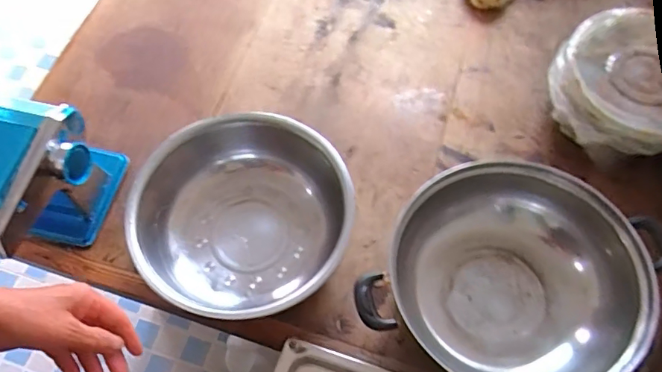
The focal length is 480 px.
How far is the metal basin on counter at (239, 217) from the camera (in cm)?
55.0
